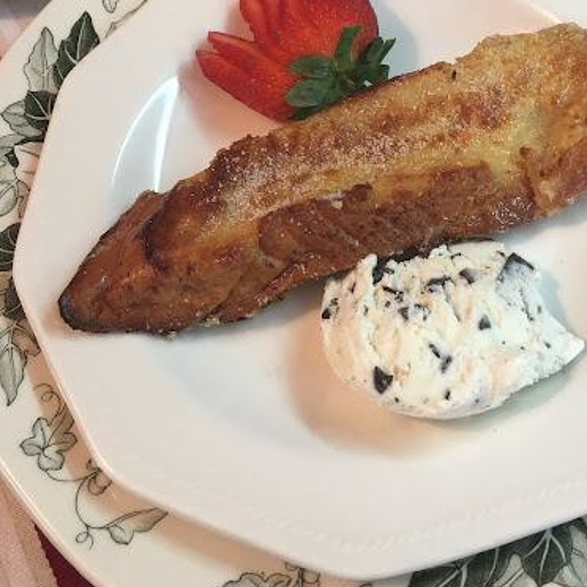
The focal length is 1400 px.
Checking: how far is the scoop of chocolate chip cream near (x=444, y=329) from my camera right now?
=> Roughly 38.1 centimeters from the viewpoint.
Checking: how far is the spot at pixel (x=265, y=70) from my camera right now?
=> Roughly 43.8 centimeters from the viewpoint.
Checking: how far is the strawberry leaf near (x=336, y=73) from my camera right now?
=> Roughly 43.4 centimeters from the viewpoint.
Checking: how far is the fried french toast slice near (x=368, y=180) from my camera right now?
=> Roughly 41.0 centimeters from the viewpoint.
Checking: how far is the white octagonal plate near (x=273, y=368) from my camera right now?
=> Roughly 40.7 centimeters from the viewpoint.
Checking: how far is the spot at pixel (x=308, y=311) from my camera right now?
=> Roughly 41.8 centimeters from the viewpoint.
